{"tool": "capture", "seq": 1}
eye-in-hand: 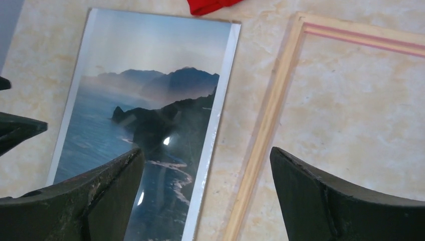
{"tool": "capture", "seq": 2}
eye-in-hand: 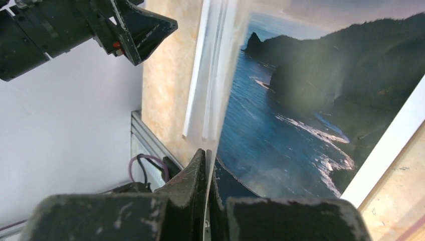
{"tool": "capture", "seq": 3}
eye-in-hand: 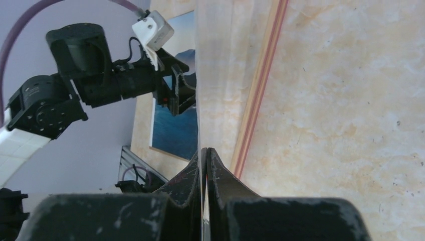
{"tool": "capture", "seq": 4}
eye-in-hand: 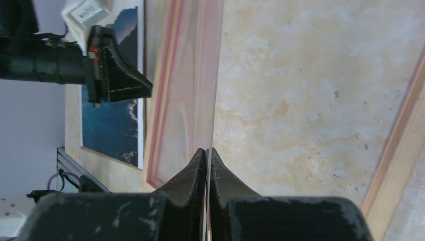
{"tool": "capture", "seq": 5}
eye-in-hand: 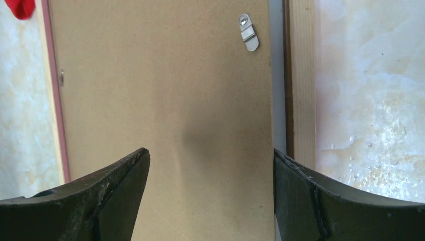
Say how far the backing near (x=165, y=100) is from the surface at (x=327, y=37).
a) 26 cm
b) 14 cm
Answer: b) 14 cm
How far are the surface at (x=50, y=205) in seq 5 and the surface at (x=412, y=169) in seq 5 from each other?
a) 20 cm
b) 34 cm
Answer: a) 20 cm
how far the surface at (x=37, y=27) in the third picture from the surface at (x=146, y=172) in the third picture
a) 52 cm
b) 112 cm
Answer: a) 52 cm
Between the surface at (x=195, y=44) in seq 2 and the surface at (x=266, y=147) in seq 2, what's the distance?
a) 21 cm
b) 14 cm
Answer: a) 21 cm
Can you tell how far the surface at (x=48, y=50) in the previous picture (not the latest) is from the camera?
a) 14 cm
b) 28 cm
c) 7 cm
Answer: b) 28 cm
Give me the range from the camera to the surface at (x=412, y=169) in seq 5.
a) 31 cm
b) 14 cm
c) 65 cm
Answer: b) 14 cm
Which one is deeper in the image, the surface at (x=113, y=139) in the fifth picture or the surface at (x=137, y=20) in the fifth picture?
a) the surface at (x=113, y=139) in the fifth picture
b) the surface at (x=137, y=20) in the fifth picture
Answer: a) the surface at (x=113, y=139) in the fifth picture
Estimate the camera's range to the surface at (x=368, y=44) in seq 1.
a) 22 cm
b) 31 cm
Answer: b) 31 cm
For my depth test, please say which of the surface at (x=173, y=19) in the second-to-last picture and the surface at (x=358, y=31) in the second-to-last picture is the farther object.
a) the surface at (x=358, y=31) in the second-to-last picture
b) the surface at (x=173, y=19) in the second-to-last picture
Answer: b) the surface at (x=173, y=19) in the second-to-last picture
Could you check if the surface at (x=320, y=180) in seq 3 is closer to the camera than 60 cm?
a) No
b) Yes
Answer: b) Yes
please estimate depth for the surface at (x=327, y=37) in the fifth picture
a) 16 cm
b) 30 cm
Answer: a) 16 cm
